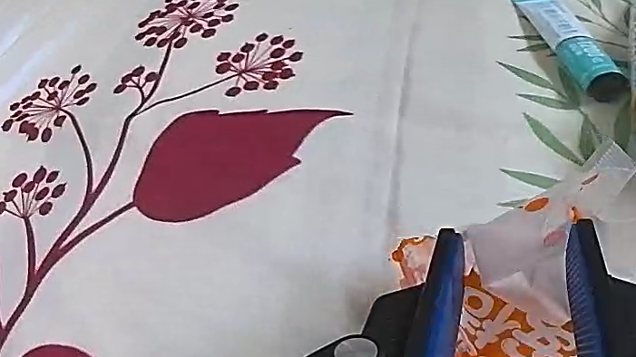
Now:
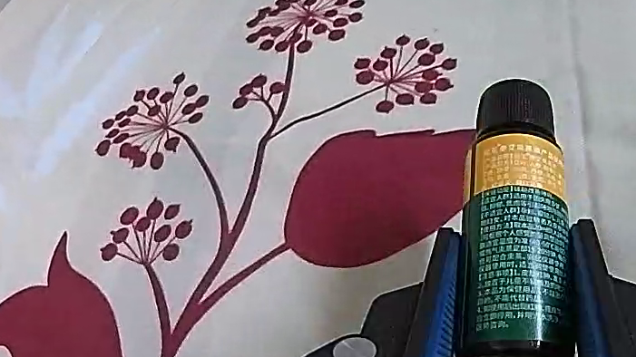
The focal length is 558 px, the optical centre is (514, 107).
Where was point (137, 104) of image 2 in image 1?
[40, 90]
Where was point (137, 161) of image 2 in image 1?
[31, 136]
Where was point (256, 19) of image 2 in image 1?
[146, 20]
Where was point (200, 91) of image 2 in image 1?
[91, 79]
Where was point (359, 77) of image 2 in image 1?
[219, 68]
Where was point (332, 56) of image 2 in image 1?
[201, 50]
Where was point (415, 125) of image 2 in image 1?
[253, 106]
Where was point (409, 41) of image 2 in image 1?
[267, 38]
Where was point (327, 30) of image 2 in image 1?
[202, 29]
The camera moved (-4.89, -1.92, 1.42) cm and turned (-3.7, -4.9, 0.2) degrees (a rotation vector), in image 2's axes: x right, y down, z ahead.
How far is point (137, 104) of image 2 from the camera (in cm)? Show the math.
Match in image 1: (40, 90)
Lens distortion: too large to triangulate
Depth ≈ 20.1 cm
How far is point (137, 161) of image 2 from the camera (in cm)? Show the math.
Match in image 1: (31, 136)
Lens distortion: too large to triangulate
Depth ≈ 17.9 cm
